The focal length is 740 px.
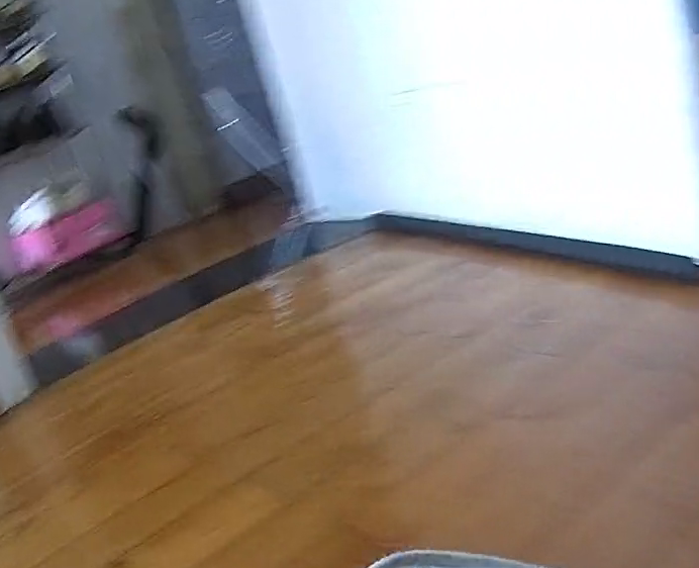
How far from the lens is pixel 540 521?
1.471 feet

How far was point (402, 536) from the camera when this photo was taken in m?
0.464

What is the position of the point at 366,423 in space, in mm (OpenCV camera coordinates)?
(14, 113, 609)

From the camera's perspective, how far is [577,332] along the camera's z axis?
2.271ft

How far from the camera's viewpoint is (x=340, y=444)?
1.930ft

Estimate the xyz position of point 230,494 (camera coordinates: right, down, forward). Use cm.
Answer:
(-9.0, 15.8, 55.5)

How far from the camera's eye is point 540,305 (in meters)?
0.764

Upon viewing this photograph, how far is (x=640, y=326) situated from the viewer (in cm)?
67.9

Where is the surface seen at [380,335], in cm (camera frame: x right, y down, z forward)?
(3.1, 5.2, 77.3)

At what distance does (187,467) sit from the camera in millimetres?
607

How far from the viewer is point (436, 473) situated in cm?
52.2

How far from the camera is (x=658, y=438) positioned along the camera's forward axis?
50.6 cm
